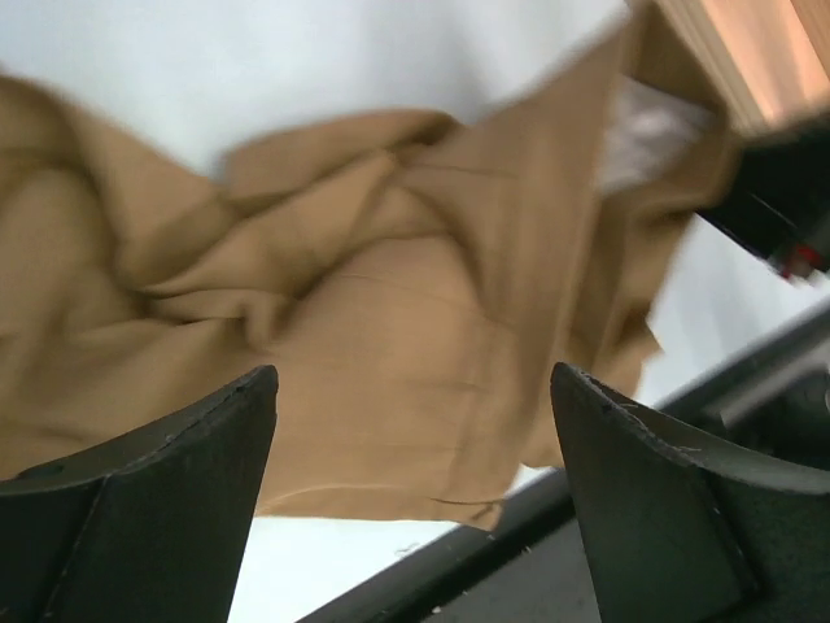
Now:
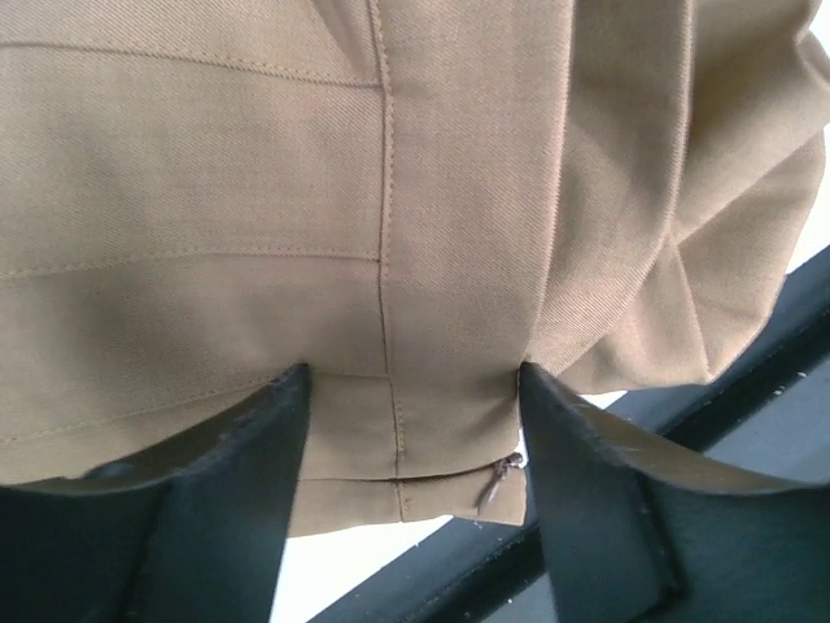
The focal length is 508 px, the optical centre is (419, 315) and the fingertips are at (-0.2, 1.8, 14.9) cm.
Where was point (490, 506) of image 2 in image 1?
[480, 520]
